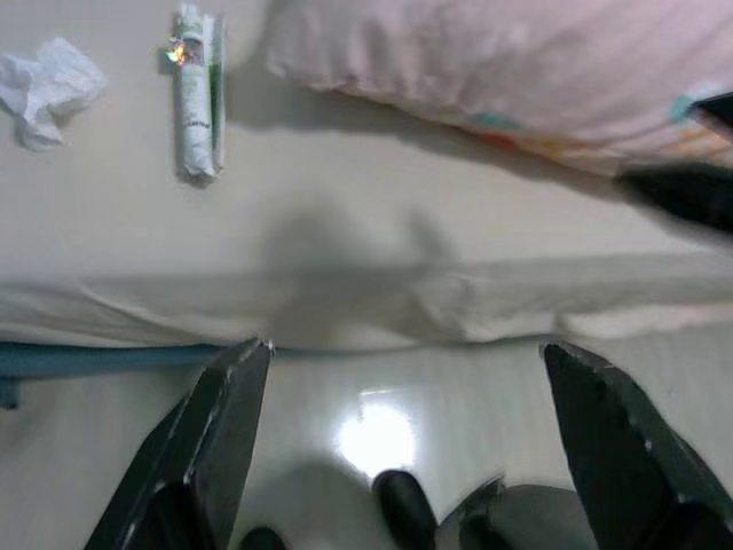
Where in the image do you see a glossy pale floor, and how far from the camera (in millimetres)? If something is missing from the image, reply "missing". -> <377, 441>, 743 mm
